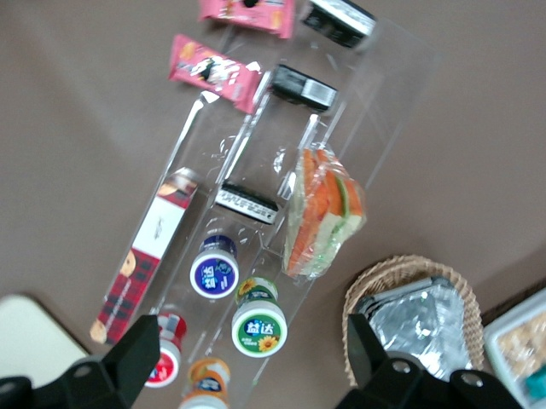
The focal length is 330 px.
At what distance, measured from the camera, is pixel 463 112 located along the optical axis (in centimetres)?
53.4

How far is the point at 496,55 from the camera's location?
51.9 centimetres

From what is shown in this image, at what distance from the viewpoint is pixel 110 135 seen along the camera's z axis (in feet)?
1.614

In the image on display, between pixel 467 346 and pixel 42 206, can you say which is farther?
pixel 467 346

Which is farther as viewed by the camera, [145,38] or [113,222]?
[113,222]

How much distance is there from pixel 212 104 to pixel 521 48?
1.634 feet

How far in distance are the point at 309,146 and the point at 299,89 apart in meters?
0.164

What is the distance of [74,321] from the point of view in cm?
54.4

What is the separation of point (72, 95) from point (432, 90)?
549 mm

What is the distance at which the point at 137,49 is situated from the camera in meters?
0.473

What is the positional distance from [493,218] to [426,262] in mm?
166

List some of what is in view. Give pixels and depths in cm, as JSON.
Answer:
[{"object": "sandwich", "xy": [323, 213], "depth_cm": 28.9}]

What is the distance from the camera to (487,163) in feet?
1.820

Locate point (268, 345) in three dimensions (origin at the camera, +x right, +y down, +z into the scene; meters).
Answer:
(-0.008, 0.140, 0.327)

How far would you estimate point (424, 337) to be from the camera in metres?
0.524

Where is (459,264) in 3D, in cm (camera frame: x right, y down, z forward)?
(33.0, 10.8, 58.9)

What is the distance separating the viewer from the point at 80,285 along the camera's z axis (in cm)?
53.3

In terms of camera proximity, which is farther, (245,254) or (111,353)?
(245,254)
